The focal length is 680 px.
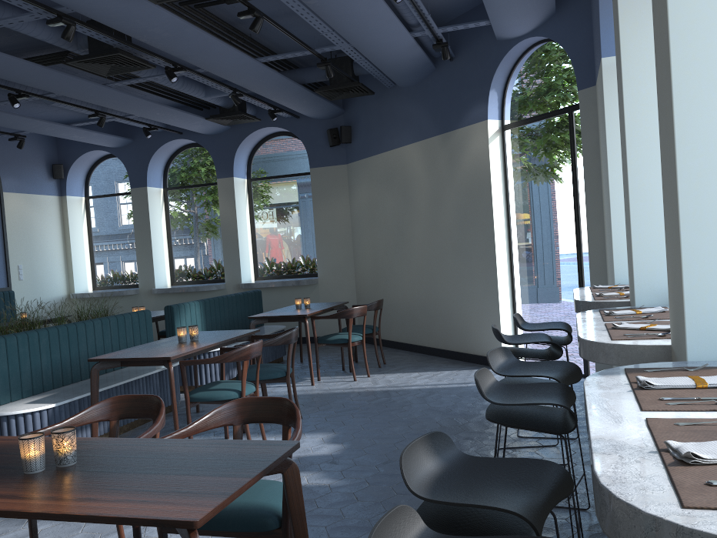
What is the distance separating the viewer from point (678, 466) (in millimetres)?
1148

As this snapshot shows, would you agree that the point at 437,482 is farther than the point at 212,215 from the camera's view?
No

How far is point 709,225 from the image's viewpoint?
2011mm

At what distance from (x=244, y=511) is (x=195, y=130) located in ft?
28.5

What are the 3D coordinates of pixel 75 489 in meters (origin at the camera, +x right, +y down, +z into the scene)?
(-0.84, 0.65, 2.02)

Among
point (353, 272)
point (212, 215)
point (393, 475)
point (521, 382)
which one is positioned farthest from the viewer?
point (212, 215)

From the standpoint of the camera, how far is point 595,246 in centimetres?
614

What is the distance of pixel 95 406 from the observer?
126 inches

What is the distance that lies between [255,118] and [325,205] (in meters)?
1.64

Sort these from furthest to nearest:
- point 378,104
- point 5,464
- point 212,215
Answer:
1. point 212,215
2. point 378,104
3. point 5,464

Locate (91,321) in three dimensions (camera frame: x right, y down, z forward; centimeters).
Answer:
(-235, 46, 599)

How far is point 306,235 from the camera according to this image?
11.0 metres

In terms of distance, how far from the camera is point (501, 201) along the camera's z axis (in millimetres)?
7405

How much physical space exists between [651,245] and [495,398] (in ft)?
4.44

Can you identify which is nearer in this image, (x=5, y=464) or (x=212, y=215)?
(x=5, y=464)

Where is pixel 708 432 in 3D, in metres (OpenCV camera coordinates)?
(0.67, 0.32, 1.32)

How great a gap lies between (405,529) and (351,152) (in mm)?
8897

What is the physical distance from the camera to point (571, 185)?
6.61 metres

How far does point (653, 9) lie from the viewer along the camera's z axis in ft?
7.50

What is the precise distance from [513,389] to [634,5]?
210 centimetres

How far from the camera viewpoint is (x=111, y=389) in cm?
557

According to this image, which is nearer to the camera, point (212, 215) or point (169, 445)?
point (169, 445)

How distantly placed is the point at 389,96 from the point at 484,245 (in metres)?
2.70
